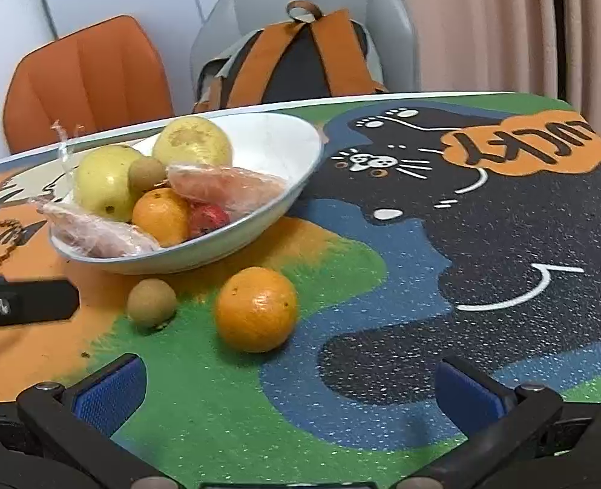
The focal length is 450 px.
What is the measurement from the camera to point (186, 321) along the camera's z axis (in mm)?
242

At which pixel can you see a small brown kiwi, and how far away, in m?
(151, 302), 0.230 m

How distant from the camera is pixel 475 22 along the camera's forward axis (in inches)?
50.52

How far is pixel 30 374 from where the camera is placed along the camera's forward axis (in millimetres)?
227

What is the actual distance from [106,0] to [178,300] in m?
1.143

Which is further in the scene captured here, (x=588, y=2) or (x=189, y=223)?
(x=588, y=2)

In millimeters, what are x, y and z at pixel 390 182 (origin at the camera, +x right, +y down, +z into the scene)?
(65, -45, 320)

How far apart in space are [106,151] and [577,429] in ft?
1.076

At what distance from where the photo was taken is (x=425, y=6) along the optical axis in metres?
1.293

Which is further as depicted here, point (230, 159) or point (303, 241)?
point (230, 159)

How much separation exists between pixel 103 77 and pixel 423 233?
1.077 metres

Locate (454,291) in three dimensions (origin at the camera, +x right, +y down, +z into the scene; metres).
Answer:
(0.079, 0.024, 0.220)

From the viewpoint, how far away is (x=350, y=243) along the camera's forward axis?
27.2 centimetres

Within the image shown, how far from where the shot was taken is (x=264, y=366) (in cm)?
20.6

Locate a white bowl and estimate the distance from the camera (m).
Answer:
[293,141], 0.334 m

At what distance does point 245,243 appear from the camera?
268 mm

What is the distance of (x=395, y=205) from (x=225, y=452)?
0.629 ft

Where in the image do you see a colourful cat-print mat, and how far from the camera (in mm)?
(487, 274), 225 mm

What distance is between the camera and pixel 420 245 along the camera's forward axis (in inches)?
10.06
